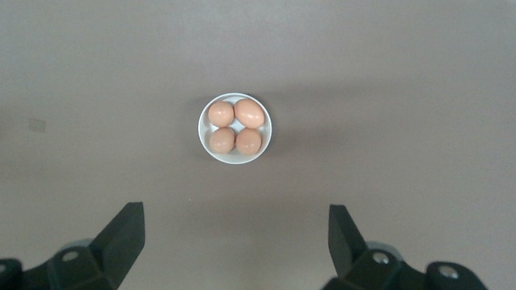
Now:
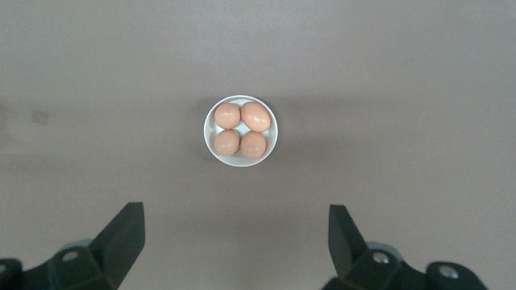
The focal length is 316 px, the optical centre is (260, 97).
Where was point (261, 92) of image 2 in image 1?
[254, 88]
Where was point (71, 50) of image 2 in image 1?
[63, 57]
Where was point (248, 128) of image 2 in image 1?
[242, 125]
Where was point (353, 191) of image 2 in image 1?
[352, 182]
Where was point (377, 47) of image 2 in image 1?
[368, 37]
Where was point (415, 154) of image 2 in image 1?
[412, 143]
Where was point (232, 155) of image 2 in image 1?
[228, 153]
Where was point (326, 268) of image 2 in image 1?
[328, 260]
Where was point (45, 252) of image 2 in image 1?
[52, 256]
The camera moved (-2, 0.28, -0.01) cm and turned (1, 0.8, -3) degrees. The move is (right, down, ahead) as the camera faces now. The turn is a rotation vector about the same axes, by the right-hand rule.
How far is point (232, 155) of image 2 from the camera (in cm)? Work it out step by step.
Same point in image 1: (228, 153)
Lens distortion: small
With the camera's turn undone = (228, 153) rotated by (-1, -0.8, 3) degrees = (220, 157)
Shift in x = 220 - 232 = -12 px
Pixels from centre = 220 - 260 = -40 px
Depth = (focal length × move right - pixels from centre × move ahead) / shift = (316 × (-2) - (-40) × (-0.01)) / (-12) = (-632 - 0.4) / (-12) = -632.4 / (-12) = 52.7 cm
